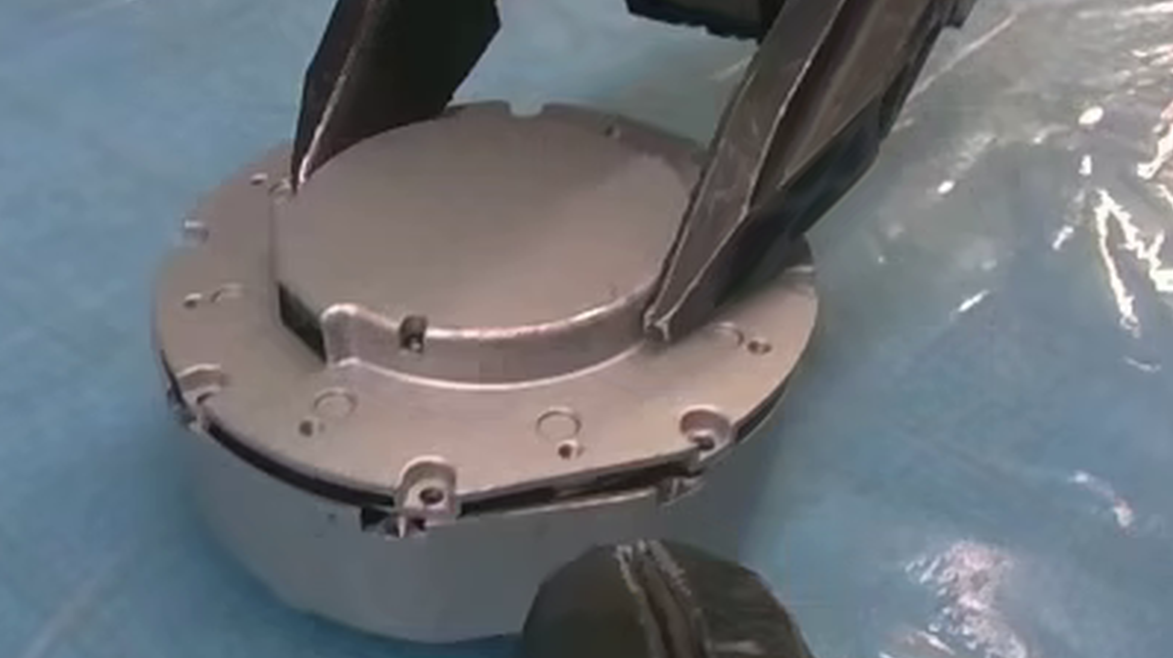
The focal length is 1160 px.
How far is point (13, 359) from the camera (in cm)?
23.5
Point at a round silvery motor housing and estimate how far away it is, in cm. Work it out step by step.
Location: (427, 400)
Edge pixels: (188, 438), (812, 293)
Span in pixels = √((812 − 188)² + (438 − 293)²) = 641 px
Actual span ≈ 8.6 cm
Distance from the camera = focal length × actual span ÷ span in pixels = 1160 × 8.6 ÷ 641 = 15.6 cm
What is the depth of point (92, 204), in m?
0.272
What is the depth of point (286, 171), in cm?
18.8
